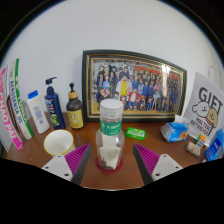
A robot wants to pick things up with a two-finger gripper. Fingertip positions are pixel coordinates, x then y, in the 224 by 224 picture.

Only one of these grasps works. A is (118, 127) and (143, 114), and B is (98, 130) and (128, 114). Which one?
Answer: B

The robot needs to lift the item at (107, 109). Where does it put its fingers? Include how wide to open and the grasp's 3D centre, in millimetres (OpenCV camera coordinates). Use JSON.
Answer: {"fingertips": [[91, 120], [130, 121]], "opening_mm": 67, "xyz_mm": [-3, 17, 148]}

